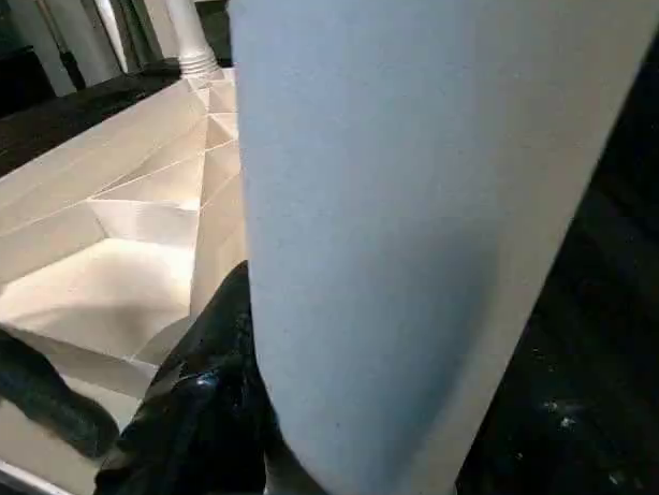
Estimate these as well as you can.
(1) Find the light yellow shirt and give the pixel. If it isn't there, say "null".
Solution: null
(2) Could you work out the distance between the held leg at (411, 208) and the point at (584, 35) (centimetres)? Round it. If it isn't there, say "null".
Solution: 2 centimeters
